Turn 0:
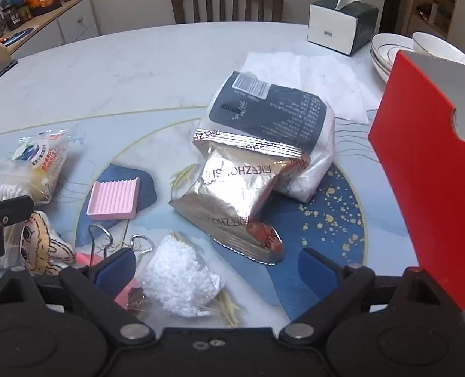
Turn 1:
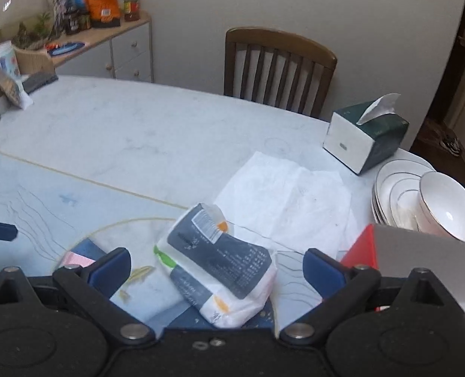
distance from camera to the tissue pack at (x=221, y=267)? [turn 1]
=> 0.235 m
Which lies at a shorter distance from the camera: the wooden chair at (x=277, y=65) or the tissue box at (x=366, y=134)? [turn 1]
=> The tissue box
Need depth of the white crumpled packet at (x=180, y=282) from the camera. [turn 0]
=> 0.163 m
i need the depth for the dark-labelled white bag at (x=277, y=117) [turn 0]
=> 0.215 m
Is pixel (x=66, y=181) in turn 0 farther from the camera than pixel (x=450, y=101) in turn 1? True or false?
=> False
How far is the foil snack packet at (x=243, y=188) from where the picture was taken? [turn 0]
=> 0.187 m
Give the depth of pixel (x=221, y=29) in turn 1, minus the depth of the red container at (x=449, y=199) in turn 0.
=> 0.864 m
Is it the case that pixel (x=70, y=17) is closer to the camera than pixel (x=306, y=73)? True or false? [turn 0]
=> False
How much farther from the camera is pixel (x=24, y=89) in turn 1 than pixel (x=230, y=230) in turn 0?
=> 0.346 m
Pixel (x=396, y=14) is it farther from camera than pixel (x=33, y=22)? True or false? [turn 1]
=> True
